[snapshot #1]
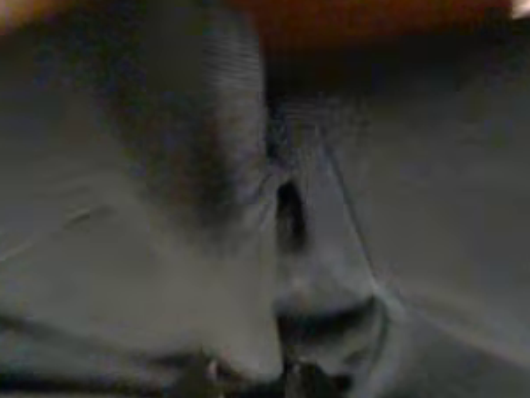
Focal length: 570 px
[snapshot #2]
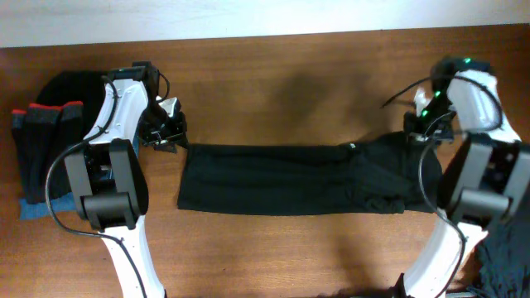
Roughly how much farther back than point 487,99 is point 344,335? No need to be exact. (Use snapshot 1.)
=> 60 mm
